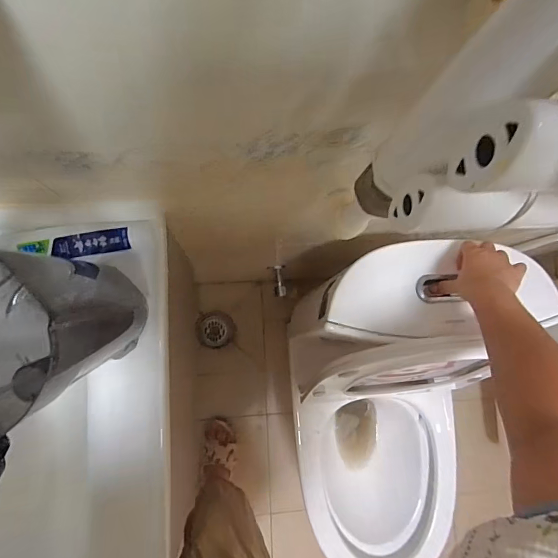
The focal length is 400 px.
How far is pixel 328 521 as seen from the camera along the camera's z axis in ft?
2.942

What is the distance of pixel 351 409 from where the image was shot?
3.595ft

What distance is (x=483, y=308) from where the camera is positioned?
44.6 centimetres

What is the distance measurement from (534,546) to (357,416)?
2.959ft

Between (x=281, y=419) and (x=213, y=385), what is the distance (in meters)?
0.242

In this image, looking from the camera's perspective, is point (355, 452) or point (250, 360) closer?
point (355, 452)

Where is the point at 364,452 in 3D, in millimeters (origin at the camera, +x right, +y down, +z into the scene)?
(228, 463, 1074)

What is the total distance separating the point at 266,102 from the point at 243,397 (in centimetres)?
113.7

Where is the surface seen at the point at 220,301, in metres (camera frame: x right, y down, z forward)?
(-0.189, 0.073, 1.290)

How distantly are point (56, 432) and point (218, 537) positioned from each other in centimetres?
43.1

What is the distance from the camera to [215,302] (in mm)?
1290

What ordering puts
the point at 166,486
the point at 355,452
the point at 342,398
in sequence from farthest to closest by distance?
1. the point at 355,452
2. the point at 342,398
3. the point at 166,486

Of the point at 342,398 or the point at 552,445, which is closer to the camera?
the point at 552,445

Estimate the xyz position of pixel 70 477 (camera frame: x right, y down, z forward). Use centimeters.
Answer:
(-28.8, 27.4, 55.6)

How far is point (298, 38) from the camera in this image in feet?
0.709

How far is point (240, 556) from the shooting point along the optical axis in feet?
2.526

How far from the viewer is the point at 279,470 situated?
4.153 ft

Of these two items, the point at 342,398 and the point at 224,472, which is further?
the point at 224,472

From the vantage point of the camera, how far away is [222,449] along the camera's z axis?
121.0 centimetres

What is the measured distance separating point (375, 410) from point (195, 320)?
604mm

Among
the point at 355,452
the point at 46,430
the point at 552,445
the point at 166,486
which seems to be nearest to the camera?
the point at 552,445

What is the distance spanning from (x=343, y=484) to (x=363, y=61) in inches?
41.38

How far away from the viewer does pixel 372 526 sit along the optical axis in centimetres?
101.7
